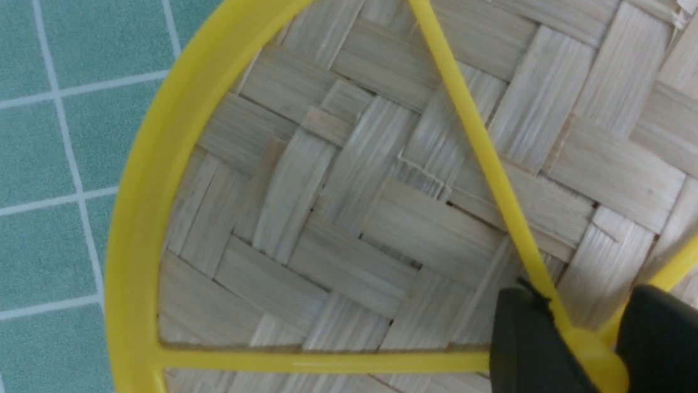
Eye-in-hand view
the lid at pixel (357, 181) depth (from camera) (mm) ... 131
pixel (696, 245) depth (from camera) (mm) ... 124
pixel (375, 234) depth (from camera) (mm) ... 131
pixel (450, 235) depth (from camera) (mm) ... 130
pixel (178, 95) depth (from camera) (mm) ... 131
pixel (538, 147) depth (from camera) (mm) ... 127
